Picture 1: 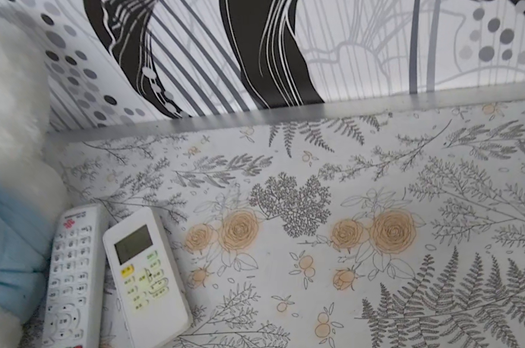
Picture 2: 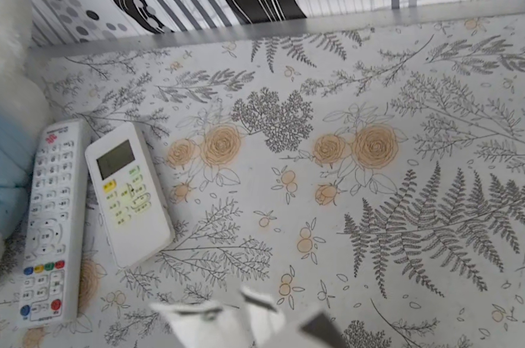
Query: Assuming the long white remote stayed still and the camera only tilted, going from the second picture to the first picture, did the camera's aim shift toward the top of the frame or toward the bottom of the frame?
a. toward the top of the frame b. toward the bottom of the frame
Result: a
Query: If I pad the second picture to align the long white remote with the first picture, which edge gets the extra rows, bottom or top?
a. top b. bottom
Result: a
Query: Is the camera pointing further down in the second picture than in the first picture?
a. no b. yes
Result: b
